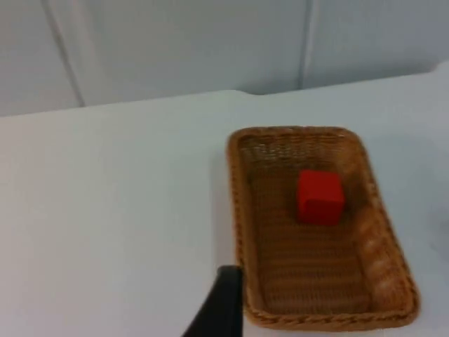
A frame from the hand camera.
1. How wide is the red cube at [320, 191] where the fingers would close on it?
Just about 0.057 meters.
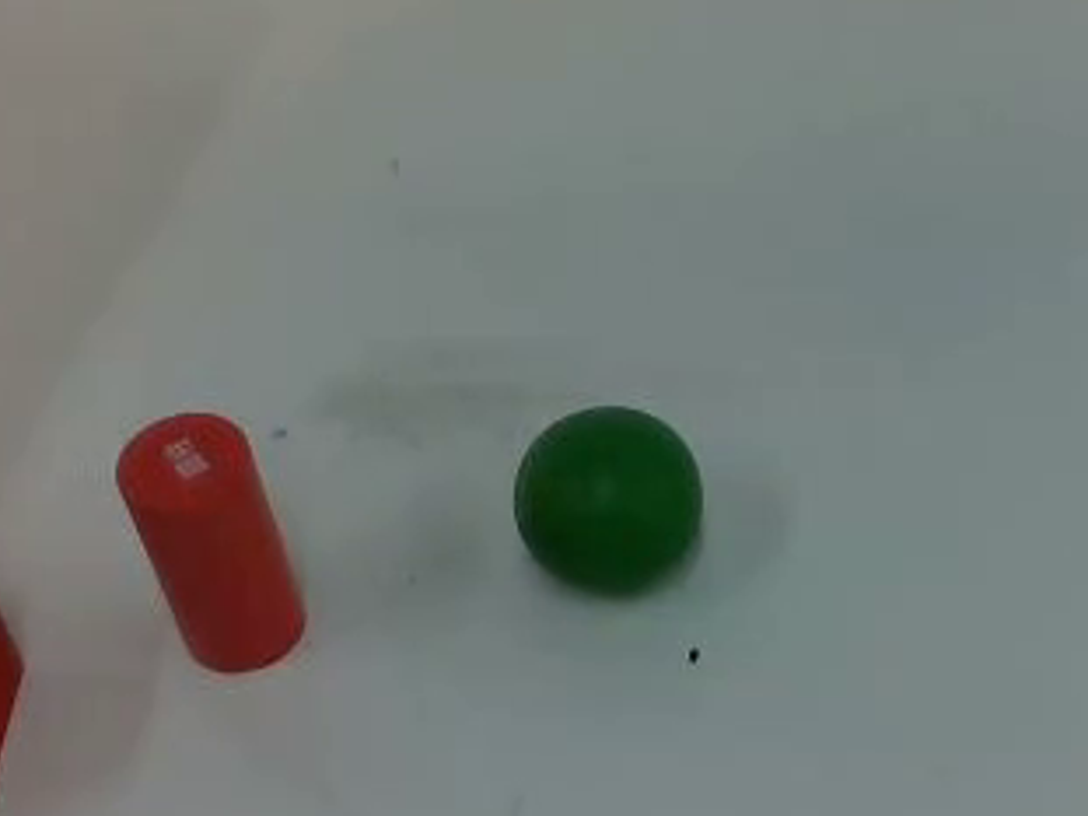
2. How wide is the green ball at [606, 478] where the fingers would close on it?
Just about 0.043 meters.
